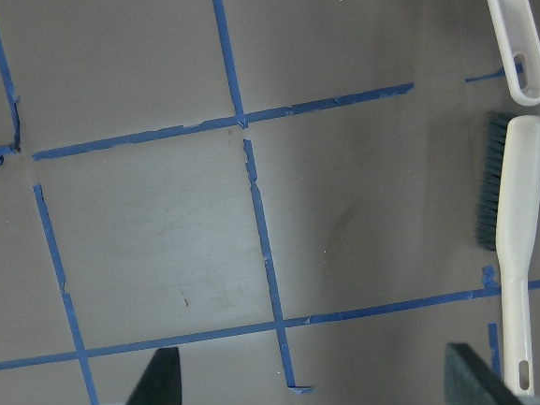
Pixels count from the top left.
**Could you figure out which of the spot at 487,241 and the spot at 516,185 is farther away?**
the spot at 487,241

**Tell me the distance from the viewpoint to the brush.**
about 42.2 cm

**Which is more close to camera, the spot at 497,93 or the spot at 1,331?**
the spot at 497,93

